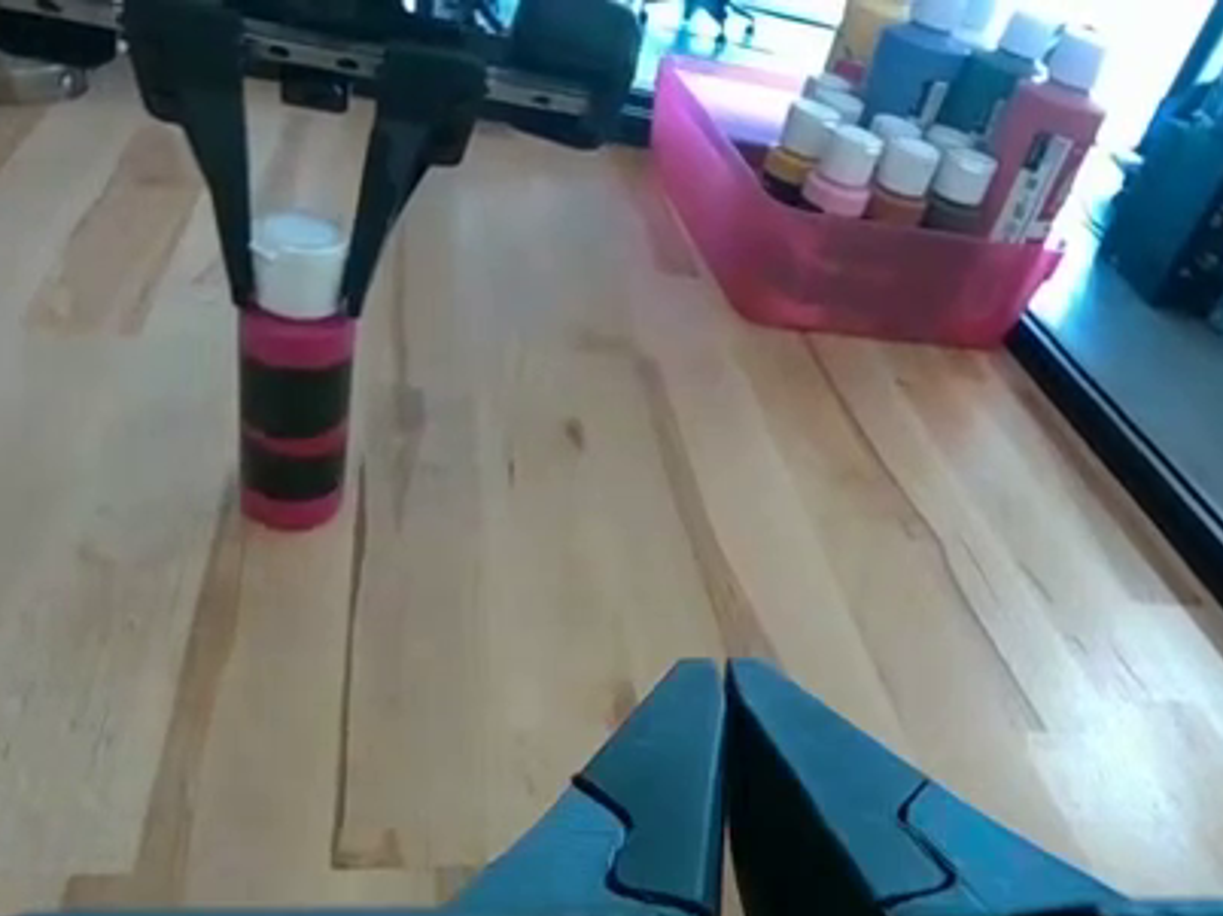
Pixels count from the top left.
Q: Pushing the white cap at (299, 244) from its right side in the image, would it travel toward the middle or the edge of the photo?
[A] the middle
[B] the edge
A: [B] the edge
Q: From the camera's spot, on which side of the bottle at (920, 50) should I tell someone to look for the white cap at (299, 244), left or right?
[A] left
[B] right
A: [A] left
